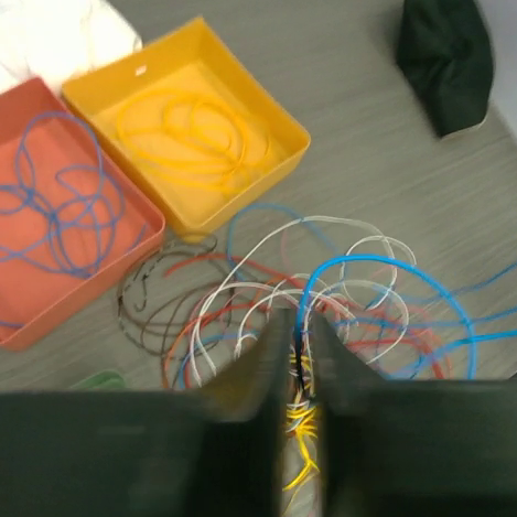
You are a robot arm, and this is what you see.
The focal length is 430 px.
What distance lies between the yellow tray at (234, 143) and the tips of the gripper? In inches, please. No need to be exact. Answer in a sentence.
The distance separating the yellow tray at (234, 143) from the fingertips is 17 in.

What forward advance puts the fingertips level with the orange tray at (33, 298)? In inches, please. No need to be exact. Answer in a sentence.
Depth-wise, along the approach, the orange tray at (33, 298) lies in front of the fingers by 6 in.

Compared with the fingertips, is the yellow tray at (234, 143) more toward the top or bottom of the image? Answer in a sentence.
The yellow tray at (234, 143) is nearer the top of the image than the fingertips.

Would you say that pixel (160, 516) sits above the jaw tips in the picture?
No.

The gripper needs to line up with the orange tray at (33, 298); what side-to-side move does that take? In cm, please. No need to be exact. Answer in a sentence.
Lining my fingers up with the orange tray at (33, 298) takes a sideways move of 26 cm left.

